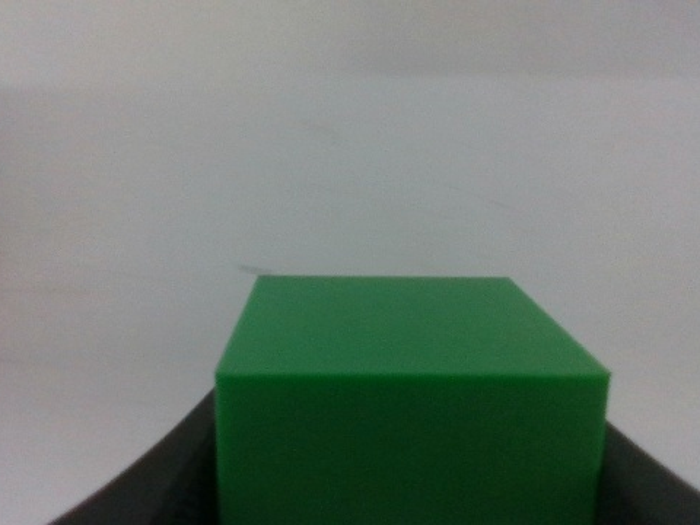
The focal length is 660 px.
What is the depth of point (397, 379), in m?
0.101
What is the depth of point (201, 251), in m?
0.260
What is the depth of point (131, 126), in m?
0.253
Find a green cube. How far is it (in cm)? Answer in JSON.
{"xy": [414, 387], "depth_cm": 10.1}
